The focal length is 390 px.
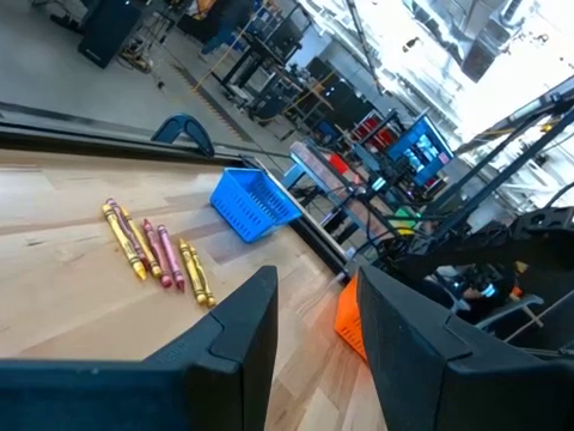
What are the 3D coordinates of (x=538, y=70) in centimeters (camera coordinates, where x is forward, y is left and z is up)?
(348.6, -228.0, 131.7)

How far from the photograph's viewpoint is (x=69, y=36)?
308.7 centimetres

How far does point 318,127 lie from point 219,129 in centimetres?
119.2

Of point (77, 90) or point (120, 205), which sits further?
point (77, 90)

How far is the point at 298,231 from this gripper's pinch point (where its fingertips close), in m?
0.675

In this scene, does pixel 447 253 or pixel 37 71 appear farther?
pixel 37 71

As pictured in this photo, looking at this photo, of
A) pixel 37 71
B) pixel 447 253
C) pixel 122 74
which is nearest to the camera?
pixel 447 253

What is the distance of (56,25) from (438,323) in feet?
12.618

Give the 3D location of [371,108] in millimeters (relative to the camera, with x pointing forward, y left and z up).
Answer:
(4382, -949, 1209)

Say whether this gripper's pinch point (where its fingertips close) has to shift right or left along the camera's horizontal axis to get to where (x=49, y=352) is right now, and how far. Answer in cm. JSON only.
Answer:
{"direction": "left", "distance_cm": 16.0}

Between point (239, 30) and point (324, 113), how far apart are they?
1383mm

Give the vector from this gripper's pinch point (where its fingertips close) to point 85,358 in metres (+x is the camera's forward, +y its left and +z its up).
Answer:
(0.146, 0.144, -0.075)

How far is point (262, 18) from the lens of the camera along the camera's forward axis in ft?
14.399

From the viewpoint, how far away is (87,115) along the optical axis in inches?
92.94

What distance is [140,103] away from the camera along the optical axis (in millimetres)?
3141

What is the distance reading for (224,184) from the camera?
1.825 ft

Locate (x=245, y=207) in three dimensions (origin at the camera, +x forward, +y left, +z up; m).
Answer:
(0.553, 0.059, 0.011)

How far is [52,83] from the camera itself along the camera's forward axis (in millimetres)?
2338

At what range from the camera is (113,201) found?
394 millimetres

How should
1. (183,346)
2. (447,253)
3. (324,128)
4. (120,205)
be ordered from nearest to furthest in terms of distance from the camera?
(183,346) < (120,205) < (447,253) < (324,128)

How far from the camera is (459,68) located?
13.374 ft

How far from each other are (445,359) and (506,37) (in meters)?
4.284

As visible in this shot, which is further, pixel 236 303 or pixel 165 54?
pixel 165 54

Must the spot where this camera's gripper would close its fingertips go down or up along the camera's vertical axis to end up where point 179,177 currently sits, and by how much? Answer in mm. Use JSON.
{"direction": "up", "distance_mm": 75}

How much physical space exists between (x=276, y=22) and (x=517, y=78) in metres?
2.561

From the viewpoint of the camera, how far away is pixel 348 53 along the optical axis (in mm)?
4301

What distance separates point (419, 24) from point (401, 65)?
42.3 centimetres
